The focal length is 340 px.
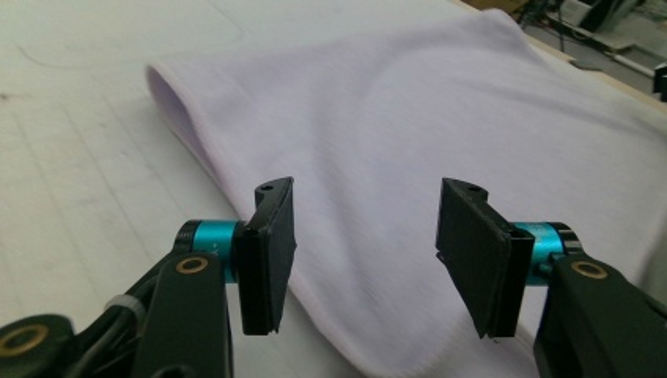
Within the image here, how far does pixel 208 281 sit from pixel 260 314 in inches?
0.64

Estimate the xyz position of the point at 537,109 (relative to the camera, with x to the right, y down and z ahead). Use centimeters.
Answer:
(17.5, -6.9, 29.3)

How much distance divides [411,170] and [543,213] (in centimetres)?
8.3

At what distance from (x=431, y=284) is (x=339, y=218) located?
0.171 ft

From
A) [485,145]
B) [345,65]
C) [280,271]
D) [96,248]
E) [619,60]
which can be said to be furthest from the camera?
[619,60]

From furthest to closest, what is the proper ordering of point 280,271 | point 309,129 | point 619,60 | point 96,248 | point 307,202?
point 619,60
point 309,129
point 307,202
point 96,248
point 280,271

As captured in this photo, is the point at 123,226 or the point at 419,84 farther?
the point at 419,84

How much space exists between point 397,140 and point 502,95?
0.140 m

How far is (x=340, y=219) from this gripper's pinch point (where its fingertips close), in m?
0.055

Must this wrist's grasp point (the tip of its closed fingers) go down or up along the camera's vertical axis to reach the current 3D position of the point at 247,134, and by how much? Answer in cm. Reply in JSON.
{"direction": "up", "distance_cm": 3.8}

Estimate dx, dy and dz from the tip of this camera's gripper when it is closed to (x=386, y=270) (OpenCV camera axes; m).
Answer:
(0.014, 0.029, 0.039)

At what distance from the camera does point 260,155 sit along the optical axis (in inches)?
7.32

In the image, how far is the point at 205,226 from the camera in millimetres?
82

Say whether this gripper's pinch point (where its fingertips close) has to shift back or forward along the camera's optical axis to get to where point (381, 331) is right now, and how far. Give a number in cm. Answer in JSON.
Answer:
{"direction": "forward", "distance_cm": 1.9}

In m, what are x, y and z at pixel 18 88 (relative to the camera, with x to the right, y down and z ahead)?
(-0.169, -0.054, 0.182)

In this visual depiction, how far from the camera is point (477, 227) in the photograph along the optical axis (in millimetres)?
80

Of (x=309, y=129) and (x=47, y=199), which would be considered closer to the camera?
(x=47, y=199)

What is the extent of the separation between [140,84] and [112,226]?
10.7cm

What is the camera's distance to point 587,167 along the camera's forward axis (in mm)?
247

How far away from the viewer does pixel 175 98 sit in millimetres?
192

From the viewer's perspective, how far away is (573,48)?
8.231 feet

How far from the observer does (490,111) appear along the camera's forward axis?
27.4cm

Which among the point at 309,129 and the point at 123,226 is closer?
the point at 123,226

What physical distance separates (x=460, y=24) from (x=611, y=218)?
23.9 cm

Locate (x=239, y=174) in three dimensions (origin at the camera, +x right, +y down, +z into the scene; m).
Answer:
(-0.047, -0.008, 0.172)

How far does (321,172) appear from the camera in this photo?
0.612ft

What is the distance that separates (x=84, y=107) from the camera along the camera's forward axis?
18.3cm
